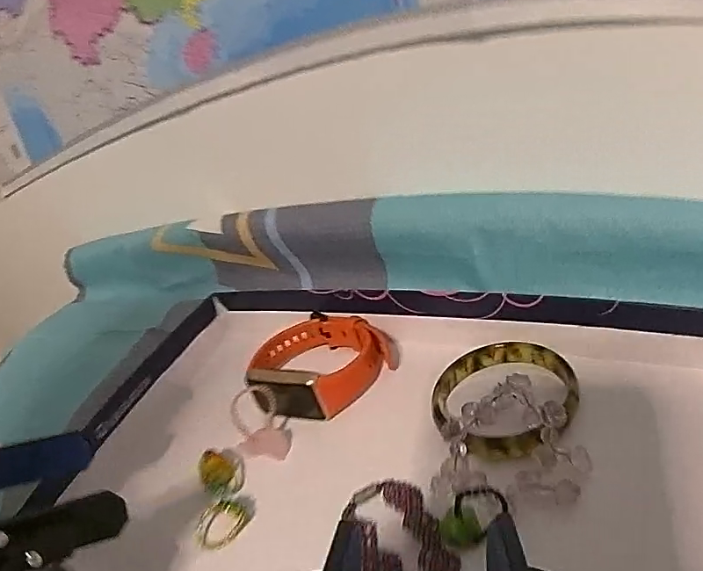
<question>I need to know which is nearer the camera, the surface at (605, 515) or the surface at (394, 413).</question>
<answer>The surface at (605, 515).</answer>
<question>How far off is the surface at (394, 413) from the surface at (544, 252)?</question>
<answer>Approx. 4.9 inches.</answer>
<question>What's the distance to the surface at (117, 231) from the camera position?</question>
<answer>Approx. 21.4 inches.</answer>
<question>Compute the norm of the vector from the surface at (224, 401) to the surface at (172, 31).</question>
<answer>Approx. 10.8 inches.</answer>
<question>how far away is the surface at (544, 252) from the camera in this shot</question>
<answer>Approx. 11.0 inches.</answer>
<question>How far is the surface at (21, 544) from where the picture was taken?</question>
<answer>Approx. 5.2 inches.</answer>
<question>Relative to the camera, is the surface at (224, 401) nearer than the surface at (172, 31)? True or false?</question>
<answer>True.</answer>
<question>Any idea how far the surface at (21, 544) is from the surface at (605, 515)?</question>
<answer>Approx. 7.7 inches.</answer>
